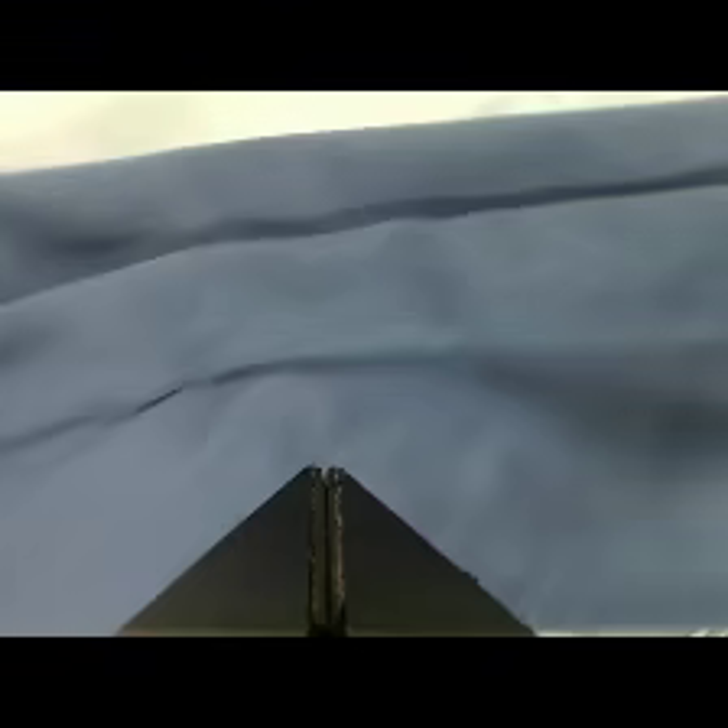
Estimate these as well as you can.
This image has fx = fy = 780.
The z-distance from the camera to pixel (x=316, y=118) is 26.5 centimetres.
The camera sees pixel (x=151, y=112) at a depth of 23.9 centimetres.
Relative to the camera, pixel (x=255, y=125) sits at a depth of 25.5 centimetres.
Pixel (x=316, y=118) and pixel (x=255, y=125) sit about 2.3 centimetres from each other.
